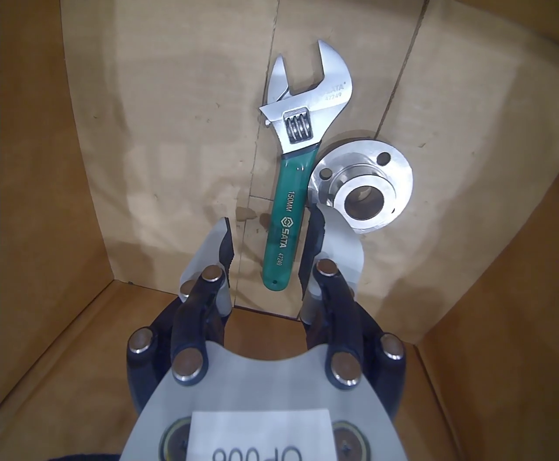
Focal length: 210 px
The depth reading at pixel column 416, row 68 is 15.9 cm.
